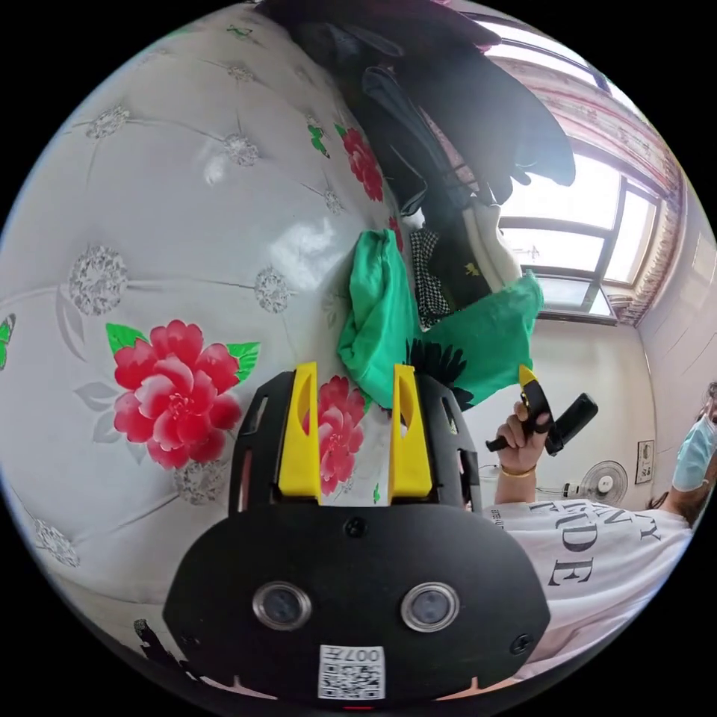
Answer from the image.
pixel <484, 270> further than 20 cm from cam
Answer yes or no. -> Yes.
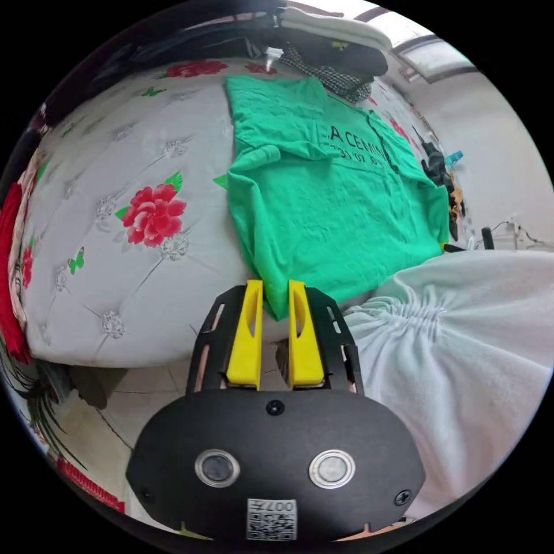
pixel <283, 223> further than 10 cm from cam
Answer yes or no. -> Yes.
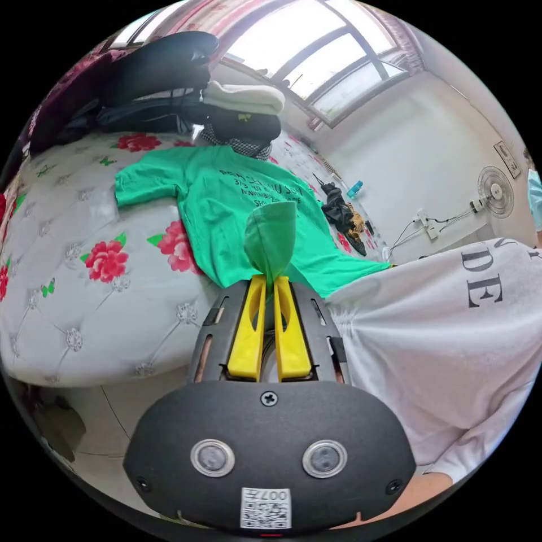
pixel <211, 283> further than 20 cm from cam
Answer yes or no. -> Yes.
